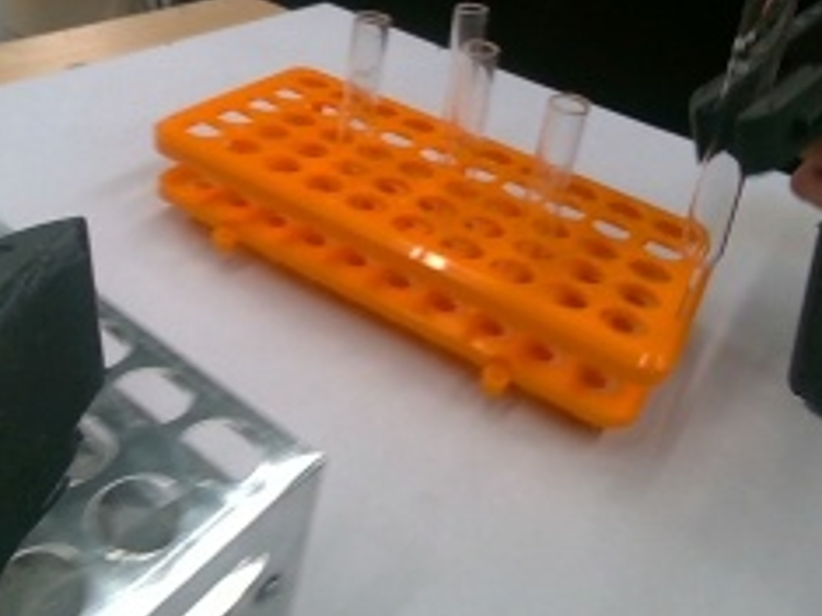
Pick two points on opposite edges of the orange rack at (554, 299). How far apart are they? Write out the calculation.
Actual size ≈ 23.8 cm
Opposite edges: (159, 132), (685, 344)
Size in pixels = √((685 - 159)² + (344 - 132)²) = 567 px
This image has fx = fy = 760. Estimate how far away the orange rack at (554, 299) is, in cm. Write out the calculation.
Distance = focal length × actual size / size in pixels = 760 × 23.8 / 567 = 31.9 cm
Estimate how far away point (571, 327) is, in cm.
27.5
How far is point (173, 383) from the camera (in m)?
0.187
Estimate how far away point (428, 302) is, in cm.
31.7
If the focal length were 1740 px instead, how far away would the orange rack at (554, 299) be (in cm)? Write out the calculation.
Distance = focal length × actual size / size in pixels = 1740 × 23.8 / 567 = 73.0 cm
